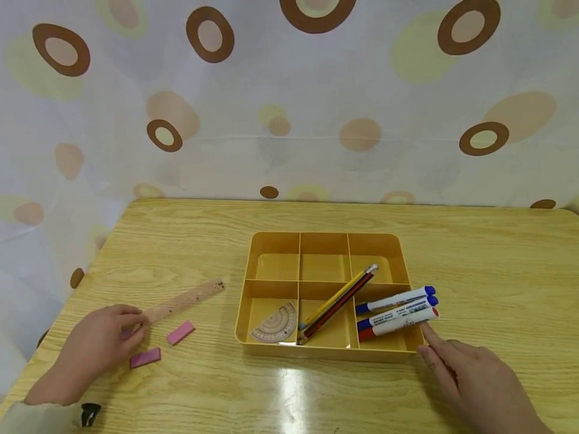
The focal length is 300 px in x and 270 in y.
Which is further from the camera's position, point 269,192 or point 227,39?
point 269,192

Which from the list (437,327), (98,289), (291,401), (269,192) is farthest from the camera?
(269,192)

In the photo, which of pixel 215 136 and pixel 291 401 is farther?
pixel 215 136

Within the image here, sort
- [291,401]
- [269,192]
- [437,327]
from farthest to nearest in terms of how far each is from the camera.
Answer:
[269,192], [437,327], [291,401]

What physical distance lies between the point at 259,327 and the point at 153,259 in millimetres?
272

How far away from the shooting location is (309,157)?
606 millimetres

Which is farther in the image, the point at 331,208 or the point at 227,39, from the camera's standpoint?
the point at 331,208

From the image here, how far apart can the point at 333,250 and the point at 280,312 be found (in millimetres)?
150

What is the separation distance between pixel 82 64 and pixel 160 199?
34.7cm

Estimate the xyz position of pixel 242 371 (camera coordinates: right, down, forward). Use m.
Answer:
(-0.072, 0.262, 0.453)

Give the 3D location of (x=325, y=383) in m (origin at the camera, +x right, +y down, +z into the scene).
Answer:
(0.052, 0.269, 0.438)

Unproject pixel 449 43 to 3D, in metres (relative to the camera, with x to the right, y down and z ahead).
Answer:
(0.223, -0.269, 0.425)

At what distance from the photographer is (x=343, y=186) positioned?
2.163ft

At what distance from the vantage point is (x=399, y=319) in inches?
16.88

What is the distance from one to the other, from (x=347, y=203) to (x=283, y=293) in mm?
282

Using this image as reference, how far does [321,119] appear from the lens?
21.10 inches

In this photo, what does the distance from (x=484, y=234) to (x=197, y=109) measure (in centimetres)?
61.0

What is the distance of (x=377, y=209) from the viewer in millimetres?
668

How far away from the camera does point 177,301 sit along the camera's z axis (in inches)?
20.95

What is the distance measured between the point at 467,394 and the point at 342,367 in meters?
0.172

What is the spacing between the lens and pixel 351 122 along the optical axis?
538 mm

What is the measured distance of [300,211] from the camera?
683mm

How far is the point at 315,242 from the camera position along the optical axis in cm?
52.6
